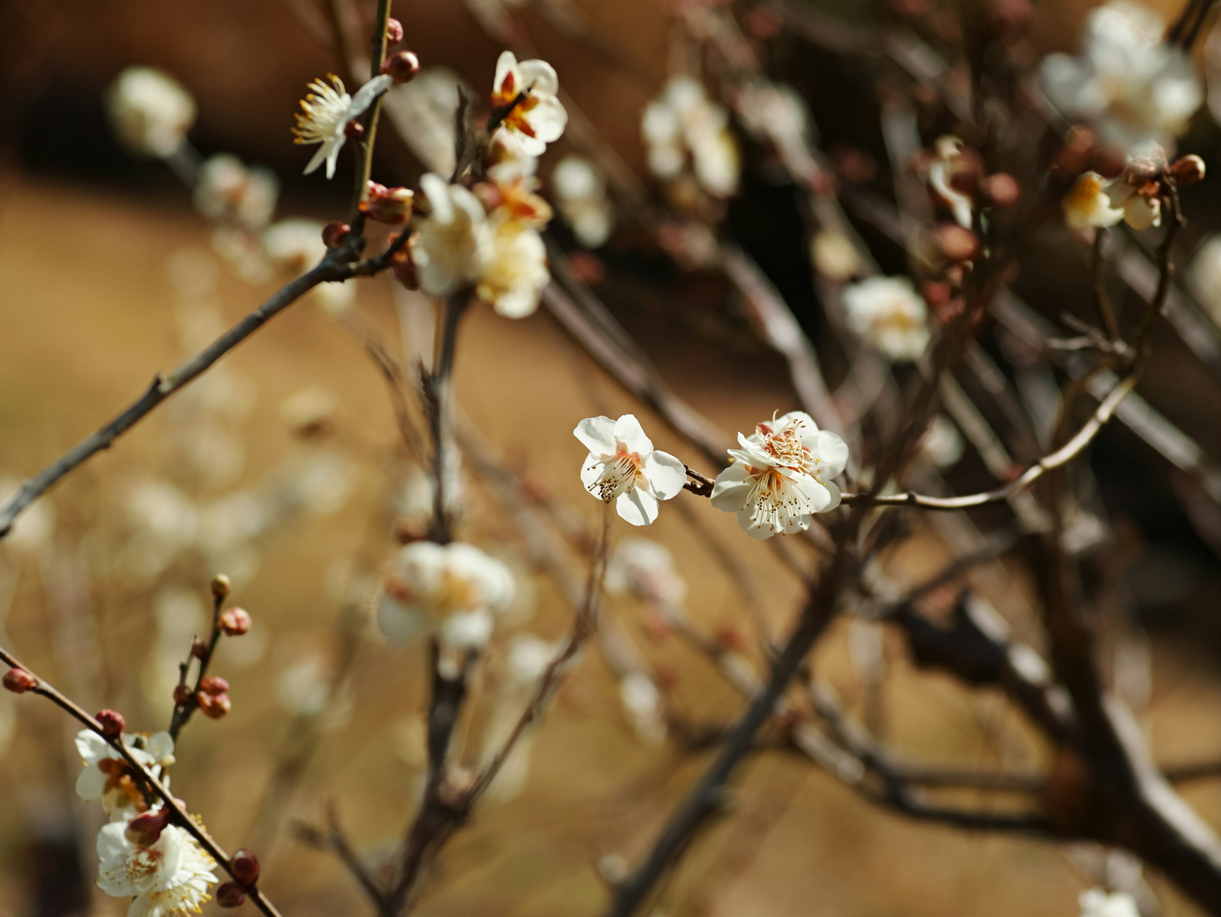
(1) Give the true size of the pair of blossoms seen at (741, 487) along its longest axis. I need it in cm. Leave out the unit.
Solution: 4.8
(2) Edge to edge, how wide is the plum blossom flower seen at (782, 476), in cm? Leave out the unit.
Solution: 2.6
(3) Determine the distance from the plum blossom flower seen at (782, 476) to the pair of blossoms seen at (741, 487). I need it in cm. Leave out the unit.
Solution: 0.8
